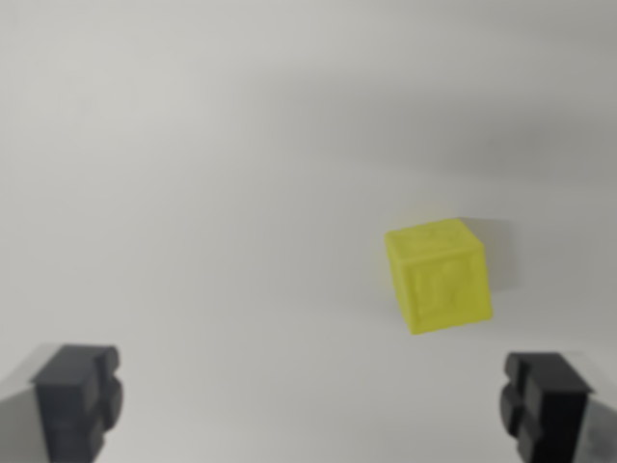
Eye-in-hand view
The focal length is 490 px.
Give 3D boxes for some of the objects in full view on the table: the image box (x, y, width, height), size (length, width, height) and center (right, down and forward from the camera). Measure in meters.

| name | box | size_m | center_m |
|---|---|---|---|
| yellow cube | [385, 219, 107, 115] | [0.061, 0.059, 0.047] | [0.088, 0.029, 0.338] |

